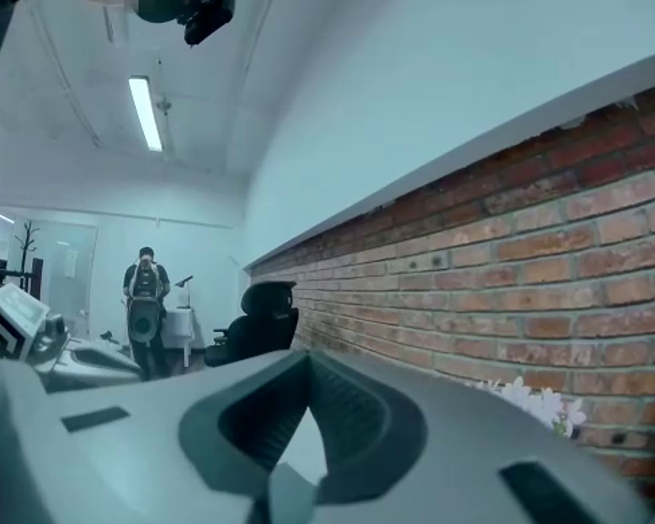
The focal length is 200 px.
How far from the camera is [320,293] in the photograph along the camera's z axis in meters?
1.181

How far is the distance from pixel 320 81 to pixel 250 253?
6.685 feet

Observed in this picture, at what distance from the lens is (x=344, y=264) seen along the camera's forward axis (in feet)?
3.280

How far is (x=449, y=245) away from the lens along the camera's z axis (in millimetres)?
553

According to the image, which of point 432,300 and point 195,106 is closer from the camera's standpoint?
point 432,300

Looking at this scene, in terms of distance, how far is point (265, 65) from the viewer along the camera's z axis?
57.67 inches

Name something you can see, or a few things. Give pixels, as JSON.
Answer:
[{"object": "book", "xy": [289, 499]}]

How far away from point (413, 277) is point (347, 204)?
0.357 metres

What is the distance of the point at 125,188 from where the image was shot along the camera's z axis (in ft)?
7.534

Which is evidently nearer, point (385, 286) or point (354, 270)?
point (385, 286)

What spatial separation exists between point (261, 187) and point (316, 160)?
146.8cm

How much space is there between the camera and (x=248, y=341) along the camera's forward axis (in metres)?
0.827

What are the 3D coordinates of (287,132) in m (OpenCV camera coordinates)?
(-0.341, -1.161, 1.590)

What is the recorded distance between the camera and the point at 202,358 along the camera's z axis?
2497 mm

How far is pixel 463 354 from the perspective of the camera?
0.489m

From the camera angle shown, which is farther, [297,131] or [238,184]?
[238,184]

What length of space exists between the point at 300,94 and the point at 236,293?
284.5cm

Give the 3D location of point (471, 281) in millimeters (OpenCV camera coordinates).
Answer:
(385, 55, 495)
